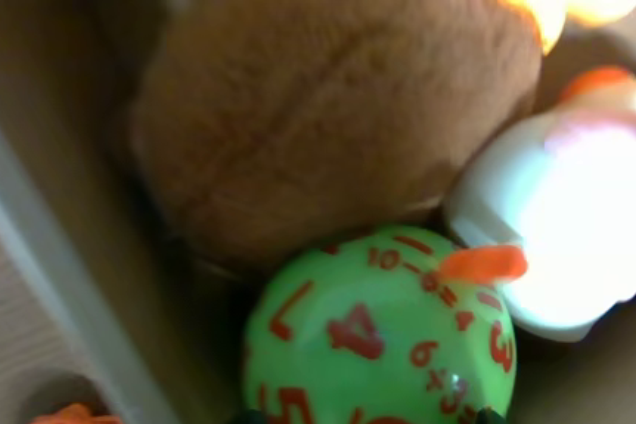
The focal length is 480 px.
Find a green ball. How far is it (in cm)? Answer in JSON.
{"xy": [379, 353], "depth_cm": 9.2}
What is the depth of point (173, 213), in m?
0.108
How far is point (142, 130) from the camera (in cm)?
10.7
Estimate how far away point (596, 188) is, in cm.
10.2
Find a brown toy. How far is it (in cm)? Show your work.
Position in the image: (320, 108)
Endpoints: (133, 138), (486, 138)
Size in pixels = 486 - 133 = 353 px
Actual size ≈ 7.9 cm
Depth = focal length × actual size / size in pixels = 480 × 7.9 / 353 = 10.7 cm
